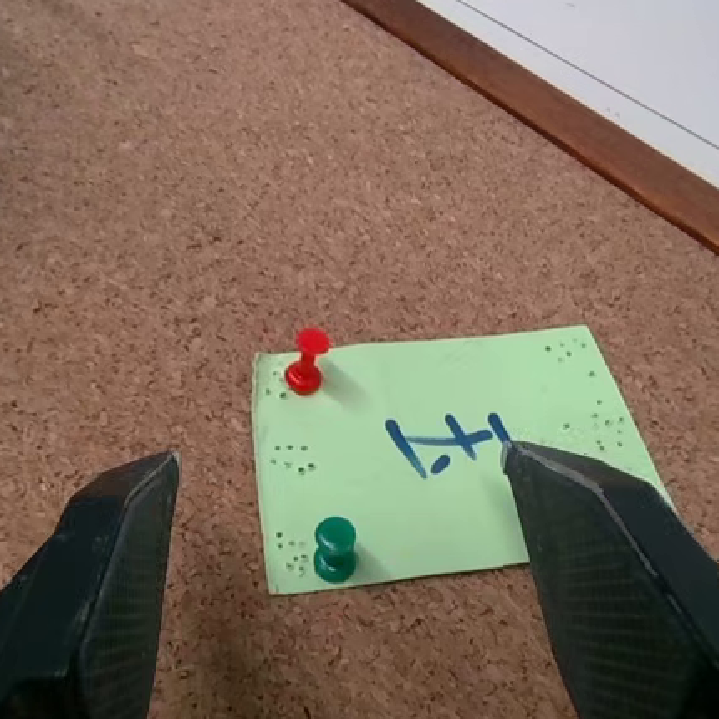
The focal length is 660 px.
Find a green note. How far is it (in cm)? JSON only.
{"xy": [428, 509], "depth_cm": 12.2}
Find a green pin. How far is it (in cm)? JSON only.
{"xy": [335, 534], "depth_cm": 10.9}
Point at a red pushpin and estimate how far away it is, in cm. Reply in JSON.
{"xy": [301, 375], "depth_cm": 13.4}
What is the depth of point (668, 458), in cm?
13.0
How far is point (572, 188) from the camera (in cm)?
17.2
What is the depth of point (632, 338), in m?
0.146
